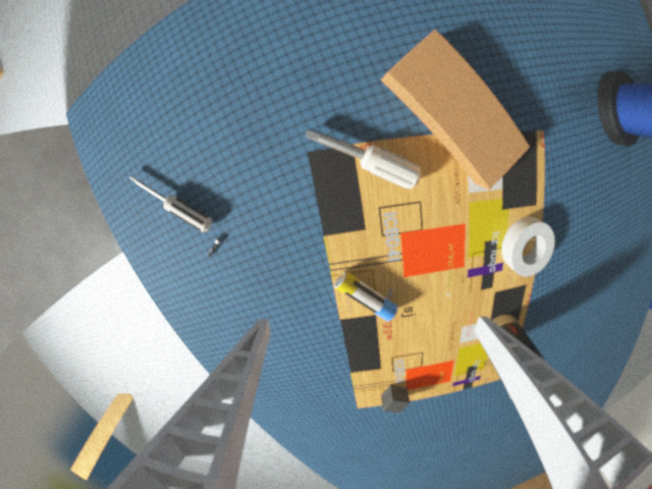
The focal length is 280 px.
camera range to the battery at x=366, y=295 - 9.7 inches.
distance camera to the bolt at x=214, y=247 - 9.8 inches.
the screwdriver at x=375, y=160 observed depth - 7.8 inches.
the bolt at x=214, y=247–the box at x=457, y=109 distance - 9.5 inches.
sensor-to-box at x=457, y=109 distance - 6.7 inches.
farther from viewpoint the block at x=395, y=398 vs the spot at x=131, y=371 - The spot at x=131, y=371.
depth at the spot at x=229, y=94 - 7.8 inches.
distant one of the spot at x=621, y=301, the spot at x=494, y=212 - The spot at x=621, y=301.
